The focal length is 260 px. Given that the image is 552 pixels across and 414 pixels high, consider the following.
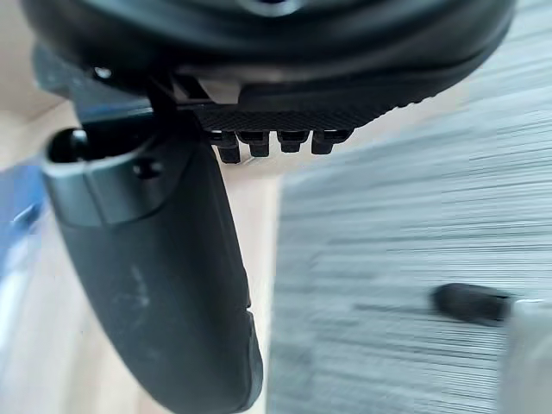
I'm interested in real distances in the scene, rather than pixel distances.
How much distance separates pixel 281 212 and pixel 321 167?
0.537 ft

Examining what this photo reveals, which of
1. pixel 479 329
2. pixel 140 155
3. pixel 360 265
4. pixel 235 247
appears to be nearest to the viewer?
pixel 140 155

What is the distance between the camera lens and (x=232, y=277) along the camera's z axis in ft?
0.246

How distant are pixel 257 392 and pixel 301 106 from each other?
108mm

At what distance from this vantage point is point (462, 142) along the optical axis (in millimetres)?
558

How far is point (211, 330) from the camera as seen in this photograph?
71 millimetres

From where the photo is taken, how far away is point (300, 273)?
65.9 cm

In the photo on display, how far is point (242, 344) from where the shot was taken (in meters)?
0.084

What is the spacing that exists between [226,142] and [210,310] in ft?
0.216

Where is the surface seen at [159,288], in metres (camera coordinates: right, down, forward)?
(-0.028, 0.018, 0.060)

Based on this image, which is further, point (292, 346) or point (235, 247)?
point (292, 346)

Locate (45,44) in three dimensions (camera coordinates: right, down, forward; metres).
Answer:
(-0.041, -0.029, 0.045)

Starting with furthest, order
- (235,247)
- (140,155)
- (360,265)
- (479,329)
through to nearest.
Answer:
(360,265) → (479,329) → (235,247) → (140,155)

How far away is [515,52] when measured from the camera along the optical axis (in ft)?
1.800

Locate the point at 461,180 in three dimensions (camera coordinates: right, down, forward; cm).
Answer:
(37.6, -5.9, 54.1)

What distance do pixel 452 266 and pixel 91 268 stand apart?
0.602 metres

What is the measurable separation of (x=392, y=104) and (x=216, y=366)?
88mm

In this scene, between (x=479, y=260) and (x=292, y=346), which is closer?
(x=479, y=260)

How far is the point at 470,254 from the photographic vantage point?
1.657ft

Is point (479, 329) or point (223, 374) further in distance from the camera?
point (479, 329)

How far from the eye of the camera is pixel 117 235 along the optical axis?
54 millimetres

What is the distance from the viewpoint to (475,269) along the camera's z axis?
1.625ft

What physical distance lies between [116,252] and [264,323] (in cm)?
64.4
